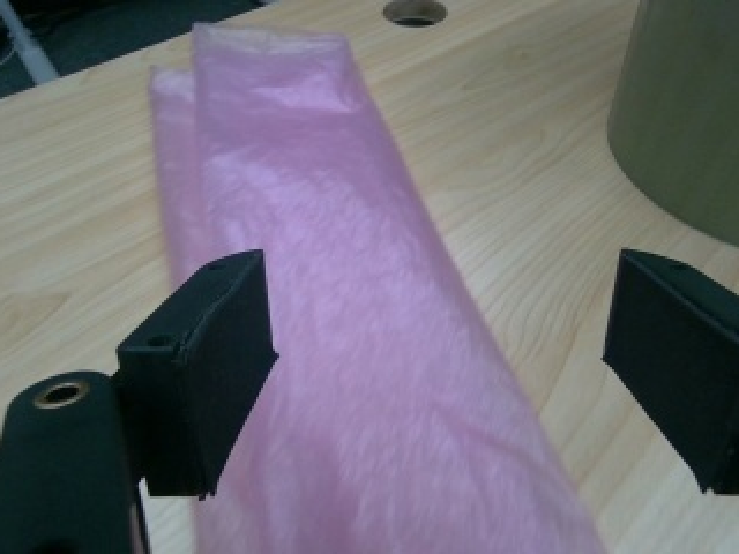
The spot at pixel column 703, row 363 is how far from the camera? 7.6 cm.
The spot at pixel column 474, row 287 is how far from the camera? 22.1 cm.
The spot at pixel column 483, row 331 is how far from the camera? 20.8 cm.
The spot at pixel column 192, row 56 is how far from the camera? 35.0 cm.
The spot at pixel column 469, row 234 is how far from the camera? 24.0 cm.
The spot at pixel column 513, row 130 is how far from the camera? 28.8 cm.
